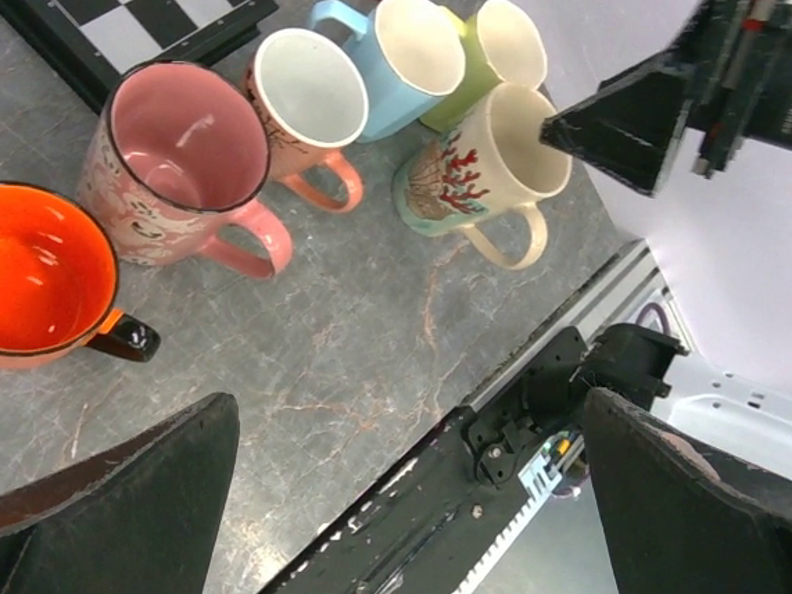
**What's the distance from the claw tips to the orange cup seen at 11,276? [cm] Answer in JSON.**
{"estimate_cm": 31.5}

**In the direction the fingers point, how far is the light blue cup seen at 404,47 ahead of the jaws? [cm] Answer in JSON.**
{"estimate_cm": 35.8}

